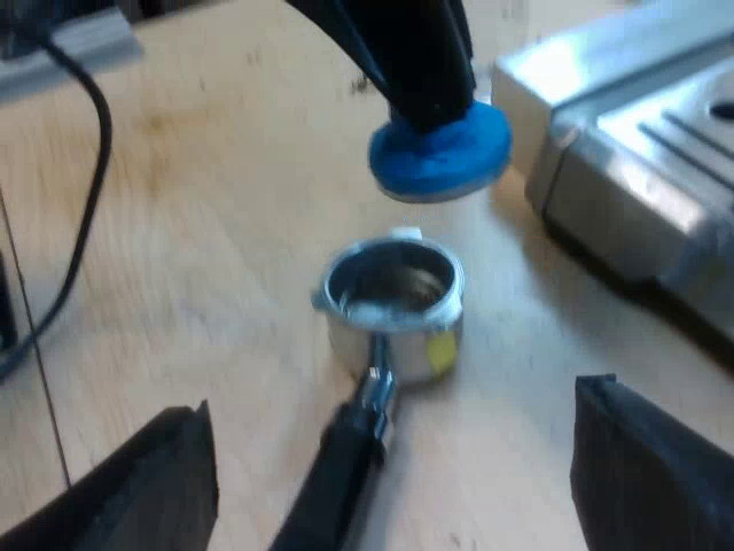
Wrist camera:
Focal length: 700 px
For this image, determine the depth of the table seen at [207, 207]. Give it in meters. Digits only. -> 0.395
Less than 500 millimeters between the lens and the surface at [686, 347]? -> yes
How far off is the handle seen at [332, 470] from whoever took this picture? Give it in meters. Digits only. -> 0.244
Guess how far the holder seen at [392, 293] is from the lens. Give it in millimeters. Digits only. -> 306
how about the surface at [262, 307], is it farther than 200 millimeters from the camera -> yes
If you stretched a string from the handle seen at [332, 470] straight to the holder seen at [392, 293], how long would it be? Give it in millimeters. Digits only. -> 89
